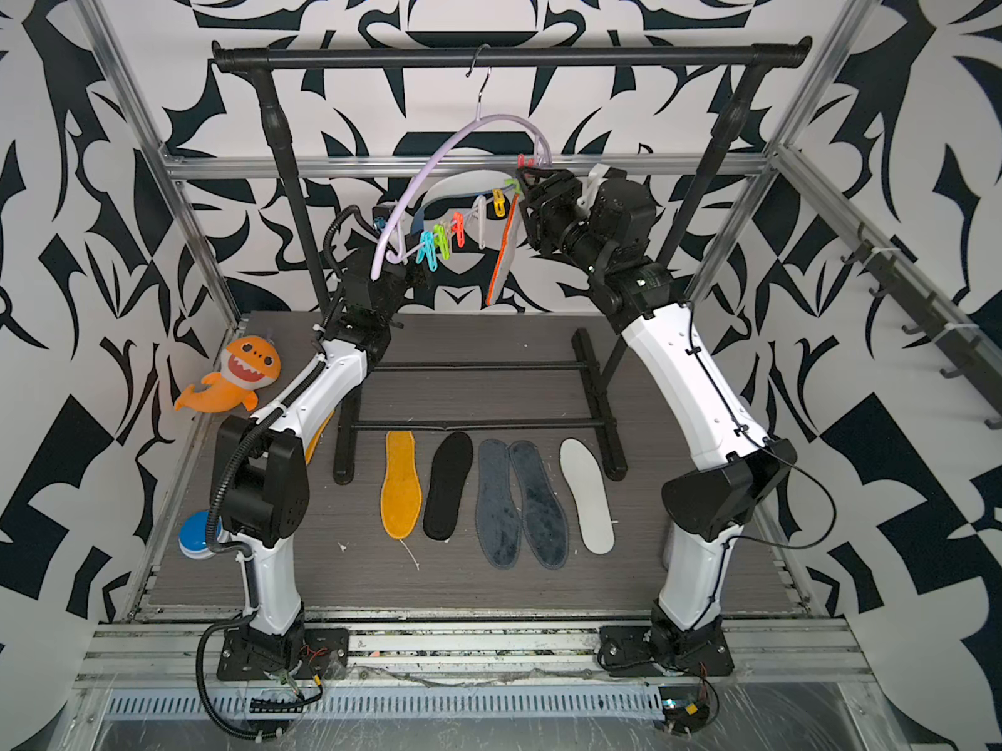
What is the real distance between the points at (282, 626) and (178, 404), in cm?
57.1
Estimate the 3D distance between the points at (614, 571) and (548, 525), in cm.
13.5
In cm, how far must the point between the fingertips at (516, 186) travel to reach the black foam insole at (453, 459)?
54.1
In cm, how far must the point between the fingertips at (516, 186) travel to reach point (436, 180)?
14.8
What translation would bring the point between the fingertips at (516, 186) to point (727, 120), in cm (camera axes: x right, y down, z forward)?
24.0, -3.6, -12.0
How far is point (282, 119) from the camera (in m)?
0.578
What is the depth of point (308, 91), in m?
0.852
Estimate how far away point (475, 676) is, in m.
0.742
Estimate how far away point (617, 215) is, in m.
0.534
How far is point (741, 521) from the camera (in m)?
0.547
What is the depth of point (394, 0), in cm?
74.7
